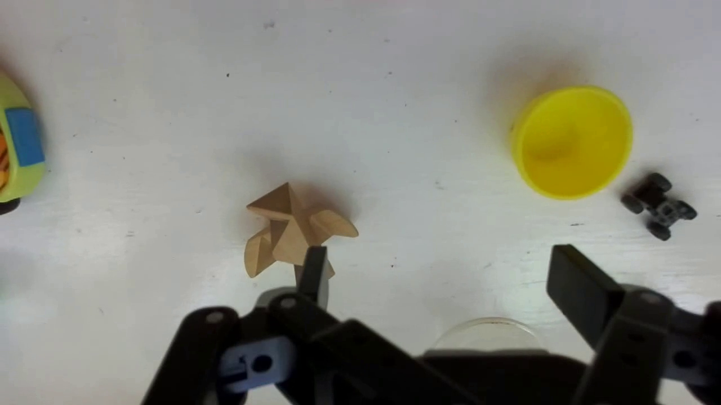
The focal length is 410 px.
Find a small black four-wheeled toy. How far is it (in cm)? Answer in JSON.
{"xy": [658, 205], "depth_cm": 23.8}
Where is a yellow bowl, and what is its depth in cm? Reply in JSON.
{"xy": [574, 143], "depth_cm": 23.4}
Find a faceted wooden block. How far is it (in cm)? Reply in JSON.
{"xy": [293, 241], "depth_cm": 23.6}
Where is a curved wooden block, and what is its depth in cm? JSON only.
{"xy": [334, 224], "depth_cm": 24.1}
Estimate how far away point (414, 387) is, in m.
0.07
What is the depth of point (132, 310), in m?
0.29
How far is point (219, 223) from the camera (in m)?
0.27
